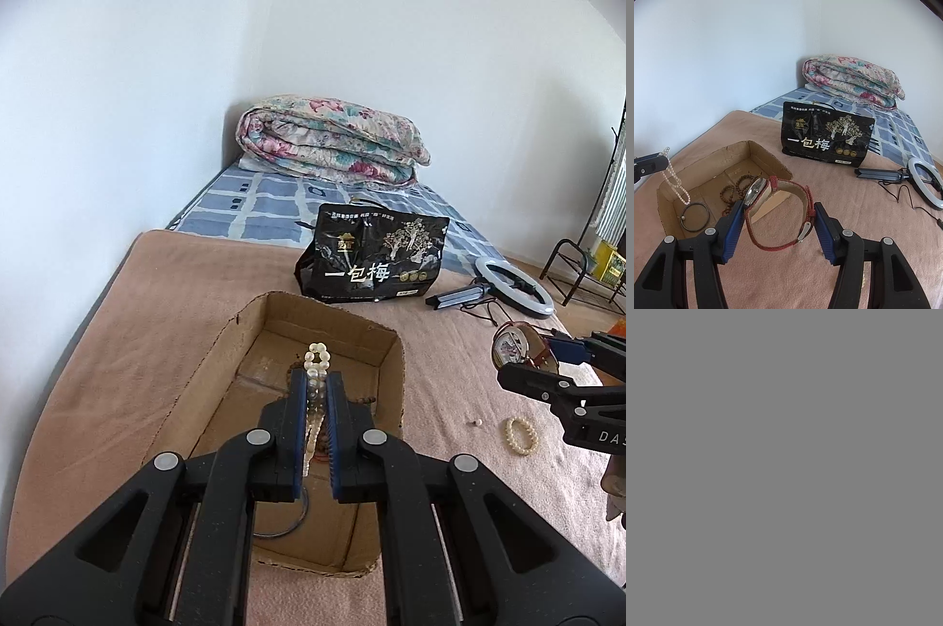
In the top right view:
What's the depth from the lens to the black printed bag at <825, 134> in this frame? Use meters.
Somewhere near 0.364 m.
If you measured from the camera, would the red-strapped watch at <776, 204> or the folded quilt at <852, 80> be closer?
I'd say the red-strapped watch.
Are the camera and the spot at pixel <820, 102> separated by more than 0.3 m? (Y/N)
Y.
